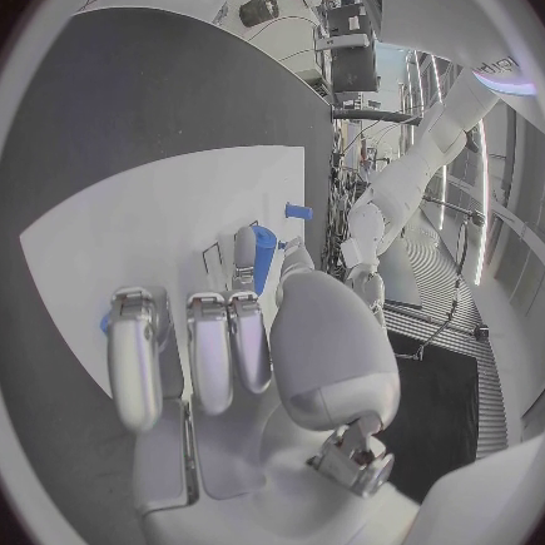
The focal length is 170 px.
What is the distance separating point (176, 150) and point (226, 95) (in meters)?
0.08

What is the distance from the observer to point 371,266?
0.34 meters

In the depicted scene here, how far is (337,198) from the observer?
25.12 inches

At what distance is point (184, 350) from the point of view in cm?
14.5

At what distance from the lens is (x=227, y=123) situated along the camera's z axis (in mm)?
146

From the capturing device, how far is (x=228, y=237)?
0.17 metres

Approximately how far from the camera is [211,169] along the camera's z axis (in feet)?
0.46

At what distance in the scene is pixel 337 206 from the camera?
0.65 m

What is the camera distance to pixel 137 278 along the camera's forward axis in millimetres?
99

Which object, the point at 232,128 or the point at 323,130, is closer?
the point at 232,128

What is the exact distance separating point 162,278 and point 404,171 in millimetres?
465

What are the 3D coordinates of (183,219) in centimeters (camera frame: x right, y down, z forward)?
(-7.3, -3.5, 12.6)

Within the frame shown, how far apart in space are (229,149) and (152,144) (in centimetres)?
8.2

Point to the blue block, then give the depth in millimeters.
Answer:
(263, 253), 171 millimeters

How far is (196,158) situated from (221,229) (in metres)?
0.06

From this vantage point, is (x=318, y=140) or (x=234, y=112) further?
(x=318, y=140)

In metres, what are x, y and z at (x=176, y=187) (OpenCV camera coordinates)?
(-0.076, -0.053, 0.115)

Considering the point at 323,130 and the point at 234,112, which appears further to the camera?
the point at 323,130
